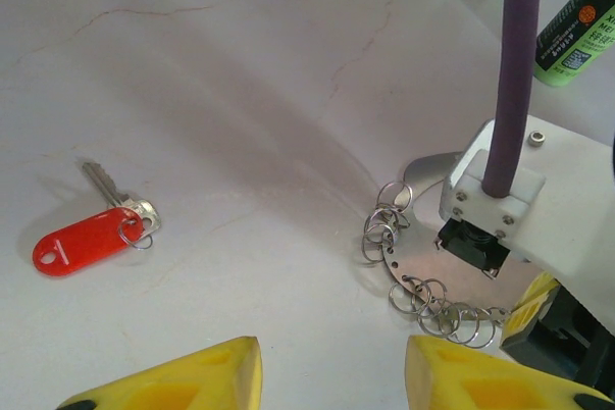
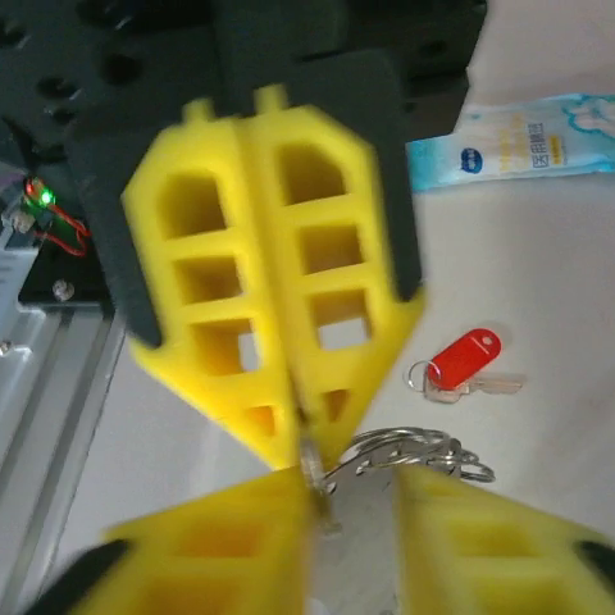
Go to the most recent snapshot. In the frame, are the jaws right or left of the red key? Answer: Left.
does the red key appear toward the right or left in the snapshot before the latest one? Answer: Left.
